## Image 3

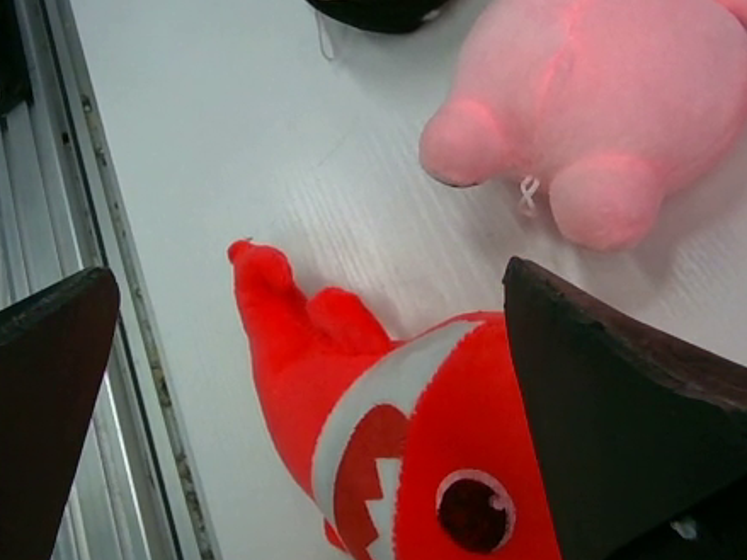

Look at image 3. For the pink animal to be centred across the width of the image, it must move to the left.
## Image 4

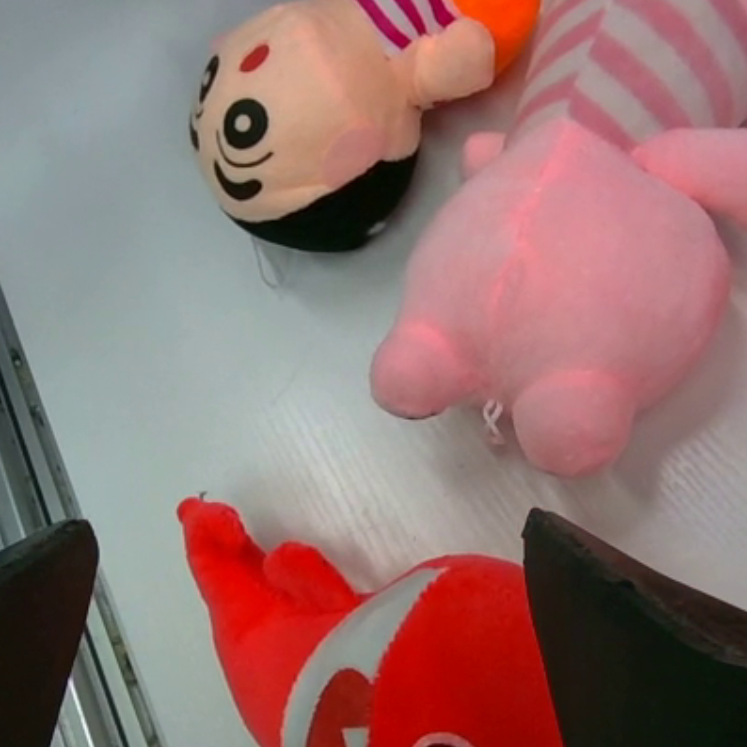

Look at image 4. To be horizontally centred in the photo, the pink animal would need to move left.
